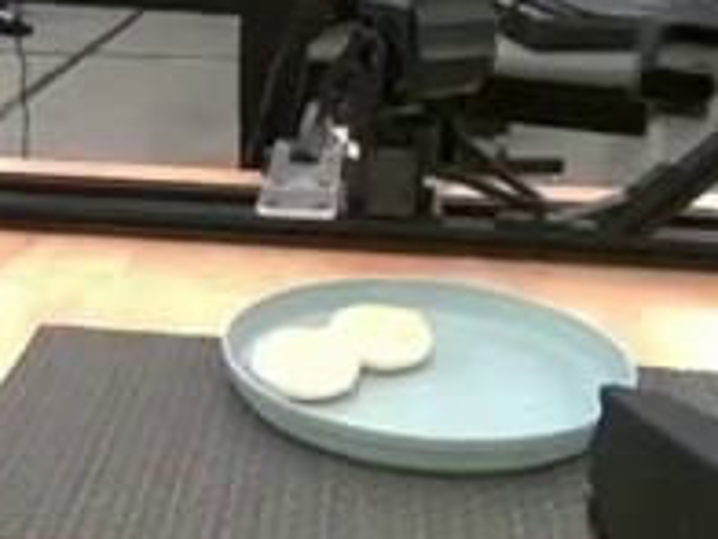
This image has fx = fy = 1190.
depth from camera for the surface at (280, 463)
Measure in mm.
508mm
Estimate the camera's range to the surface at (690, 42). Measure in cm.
47.7cm
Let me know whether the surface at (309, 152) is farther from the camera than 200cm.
No
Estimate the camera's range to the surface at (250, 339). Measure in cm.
59.0cm
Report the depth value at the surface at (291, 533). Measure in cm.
46.0cm
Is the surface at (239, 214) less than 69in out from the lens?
Yes
